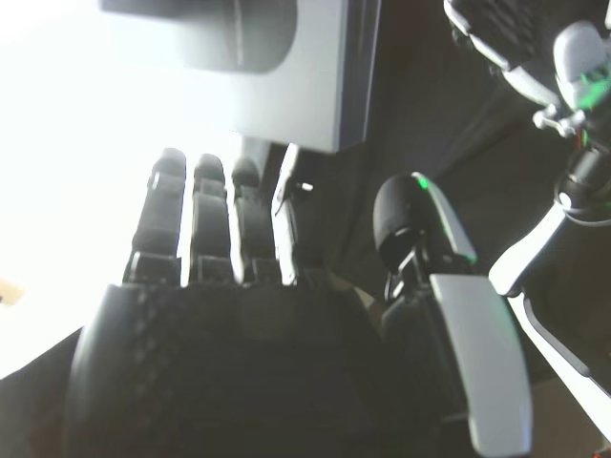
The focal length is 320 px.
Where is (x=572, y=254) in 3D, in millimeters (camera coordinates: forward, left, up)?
(598, -494, -5)

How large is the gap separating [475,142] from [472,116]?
7.1cm

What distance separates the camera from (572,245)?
584 millimetres

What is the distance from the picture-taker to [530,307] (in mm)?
602

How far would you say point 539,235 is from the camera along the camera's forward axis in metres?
0.58

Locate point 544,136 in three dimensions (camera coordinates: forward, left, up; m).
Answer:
(0.793, -0.584, 0.293)

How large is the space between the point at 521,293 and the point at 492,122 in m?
0.48

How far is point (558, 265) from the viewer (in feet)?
2.00

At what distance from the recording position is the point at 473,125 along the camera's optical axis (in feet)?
2.81

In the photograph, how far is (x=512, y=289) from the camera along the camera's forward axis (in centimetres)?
63.2

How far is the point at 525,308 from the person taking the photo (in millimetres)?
607

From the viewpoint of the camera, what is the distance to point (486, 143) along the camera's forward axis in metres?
0.87

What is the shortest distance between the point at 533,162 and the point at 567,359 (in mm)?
564

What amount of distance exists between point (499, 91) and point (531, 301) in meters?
0.54

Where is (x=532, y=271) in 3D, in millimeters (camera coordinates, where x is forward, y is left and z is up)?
(610, -422, -38)

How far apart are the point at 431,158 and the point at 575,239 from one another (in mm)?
479

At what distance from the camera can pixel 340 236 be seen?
1.29 meters
